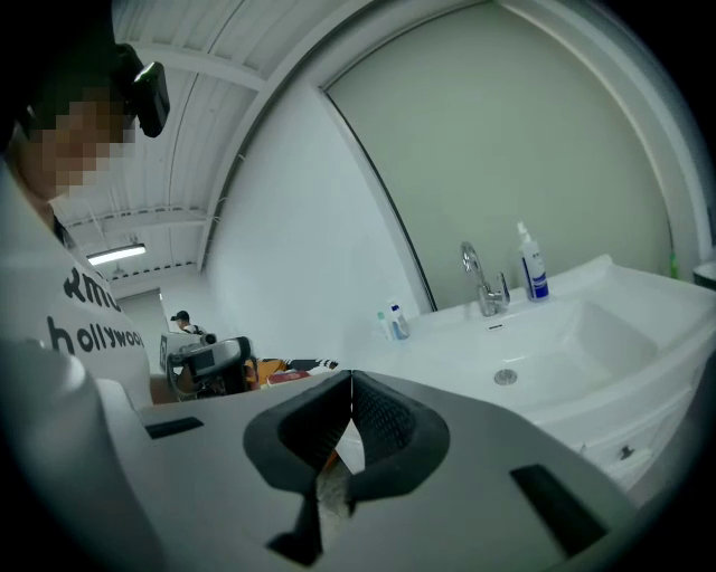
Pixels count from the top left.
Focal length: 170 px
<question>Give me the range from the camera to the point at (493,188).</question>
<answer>I'd say 53.5 cm.</answer>
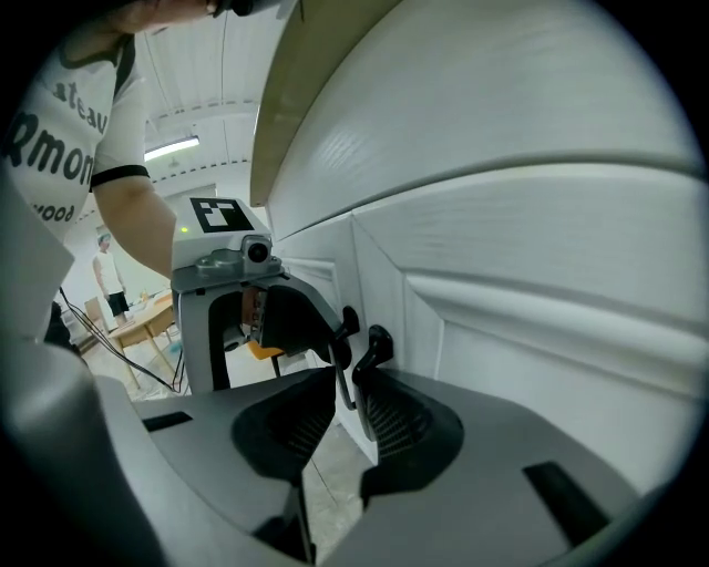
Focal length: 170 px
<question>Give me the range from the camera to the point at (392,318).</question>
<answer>I'd say 9.4 cm.</answer>
